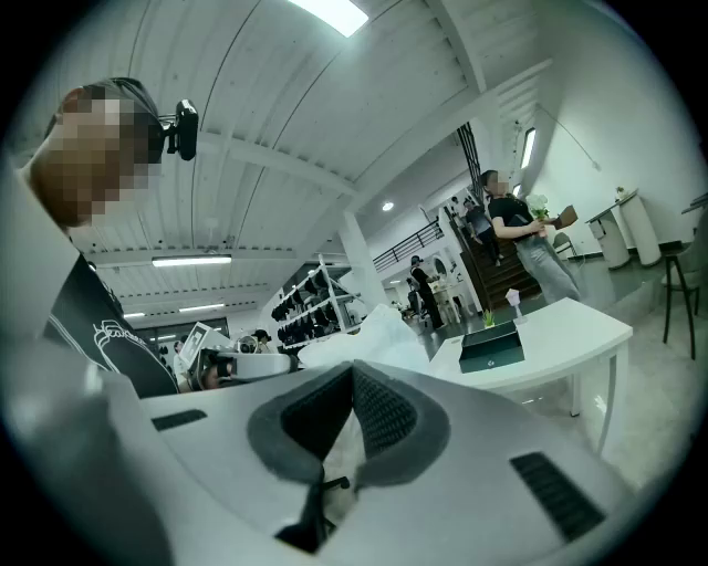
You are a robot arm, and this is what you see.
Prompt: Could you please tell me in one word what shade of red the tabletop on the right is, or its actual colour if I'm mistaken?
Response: White

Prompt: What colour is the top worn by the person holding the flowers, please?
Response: It is black.

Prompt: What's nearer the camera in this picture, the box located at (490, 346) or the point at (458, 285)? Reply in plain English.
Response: It looks like the box located at (490, 346) is nearer.

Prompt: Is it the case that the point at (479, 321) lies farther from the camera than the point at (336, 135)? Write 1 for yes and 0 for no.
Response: 1

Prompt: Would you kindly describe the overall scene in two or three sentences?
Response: This is a wide fisheye view of a bright indoor space with a ridged ceiling, a staircase and a rack filled with dark items. A person with a device mounted on their head stands close by on the left, while another person on the right carries flowers. A table with a dark box-like object on it stands nearby, and more people are visible in the background.

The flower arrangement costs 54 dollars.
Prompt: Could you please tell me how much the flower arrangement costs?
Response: The flower arrangement costs 54 dollars.

